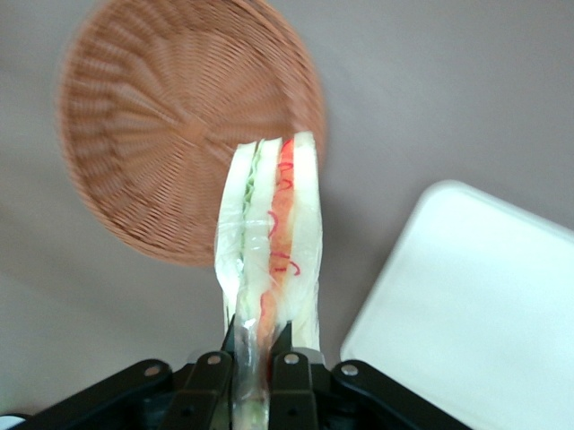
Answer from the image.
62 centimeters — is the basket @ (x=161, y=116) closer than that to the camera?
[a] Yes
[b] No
[a] Yes

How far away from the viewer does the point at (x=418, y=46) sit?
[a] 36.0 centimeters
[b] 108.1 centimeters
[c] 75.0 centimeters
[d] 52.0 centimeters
[a] 36.0 centimeters

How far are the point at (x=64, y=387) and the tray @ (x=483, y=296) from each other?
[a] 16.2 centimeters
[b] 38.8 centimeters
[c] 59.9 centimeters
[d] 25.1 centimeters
[c] 59.9 centimeters

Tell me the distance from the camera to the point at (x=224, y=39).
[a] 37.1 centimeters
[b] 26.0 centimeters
[a] 37.1 centimeters

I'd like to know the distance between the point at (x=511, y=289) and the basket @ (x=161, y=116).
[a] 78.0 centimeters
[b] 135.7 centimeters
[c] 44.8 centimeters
[c] 44.8 centimeters

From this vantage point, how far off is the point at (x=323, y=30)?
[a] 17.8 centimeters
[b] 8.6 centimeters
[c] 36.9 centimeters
[c] 36.9 centimeters

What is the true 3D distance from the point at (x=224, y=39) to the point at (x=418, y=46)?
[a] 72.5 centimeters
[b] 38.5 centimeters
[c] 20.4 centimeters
[c] 20.4 centimeters

